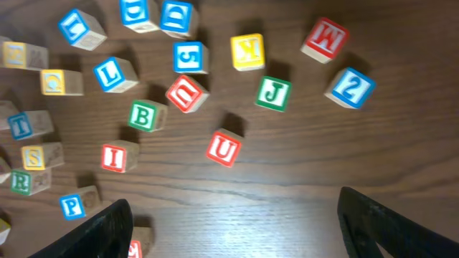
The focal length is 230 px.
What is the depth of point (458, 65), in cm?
22.8
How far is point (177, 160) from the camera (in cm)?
28.8
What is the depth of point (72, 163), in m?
0.314
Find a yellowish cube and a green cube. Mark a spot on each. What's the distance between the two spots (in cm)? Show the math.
Yellowish cube: at (247, 49), depth ~ 23.0 cm
Green cube: at (275, 89), depth ~ 23.0 cm
Difference across the image ~ 4.9 cm
Depth difference = 23.0 - 23.0 = 0.0 cm
Straight-line distance = sqrt(difference across the image**2 + depth difference**2) = sqrt(4.9**2 + 0.0**2) = 4.9 cm
